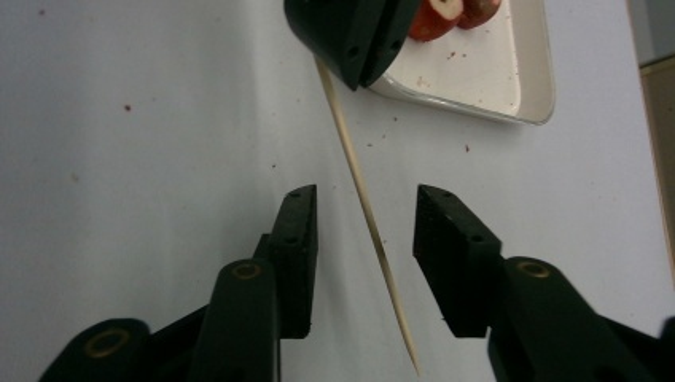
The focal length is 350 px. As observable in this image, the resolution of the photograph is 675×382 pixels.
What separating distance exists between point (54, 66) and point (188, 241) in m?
0.058

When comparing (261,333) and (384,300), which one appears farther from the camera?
(384,300)

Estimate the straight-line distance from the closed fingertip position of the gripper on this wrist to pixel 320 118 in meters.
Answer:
0.044

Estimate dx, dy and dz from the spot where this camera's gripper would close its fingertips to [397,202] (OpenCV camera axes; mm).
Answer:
(17, -1, 39)

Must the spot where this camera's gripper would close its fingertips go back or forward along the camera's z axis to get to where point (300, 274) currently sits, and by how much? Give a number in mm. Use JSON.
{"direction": "back", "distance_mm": 44}

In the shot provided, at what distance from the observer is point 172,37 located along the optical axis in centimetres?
10.9

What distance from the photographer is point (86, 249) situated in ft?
0.294

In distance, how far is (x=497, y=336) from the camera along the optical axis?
0.210 feet

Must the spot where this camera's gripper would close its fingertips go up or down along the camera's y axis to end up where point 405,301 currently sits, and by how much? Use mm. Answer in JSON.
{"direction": "down", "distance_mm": 40}

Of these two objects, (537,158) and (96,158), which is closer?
(96,158)

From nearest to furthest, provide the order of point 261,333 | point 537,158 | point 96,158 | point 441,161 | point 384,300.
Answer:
point 261,333, point 96,158, point 384,300, point 441,161, point 537,158

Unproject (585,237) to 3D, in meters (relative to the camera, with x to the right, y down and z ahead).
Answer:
(0.175, 0.033, 0.242)

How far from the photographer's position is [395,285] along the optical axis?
0.144 meters

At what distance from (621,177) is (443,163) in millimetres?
228

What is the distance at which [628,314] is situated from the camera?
263 mm

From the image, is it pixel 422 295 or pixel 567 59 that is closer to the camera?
pixel 422 295

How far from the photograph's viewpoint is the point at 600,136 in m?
0.282

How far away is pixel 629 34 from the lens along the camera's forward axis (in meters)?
0.359

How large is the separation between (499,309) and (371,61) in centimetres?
6.0

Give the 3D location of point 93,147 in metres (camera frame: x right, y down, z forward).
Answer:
(-0.066, -0.012, 0.094)

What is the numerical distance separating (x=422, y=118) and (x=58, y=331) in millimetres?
155

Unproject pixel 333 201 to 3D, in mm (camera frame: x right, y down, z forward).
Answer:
(-1, 4, 134)

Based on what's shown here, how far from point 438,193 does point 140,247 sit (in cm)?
8.2

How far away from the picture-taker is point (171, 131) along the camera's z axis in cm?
10.5

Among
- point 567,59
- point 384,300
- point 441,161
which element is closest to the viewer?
point 384,300

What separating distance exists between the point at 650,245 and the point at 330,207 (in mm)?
336

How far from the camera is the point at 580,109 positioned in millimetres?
267
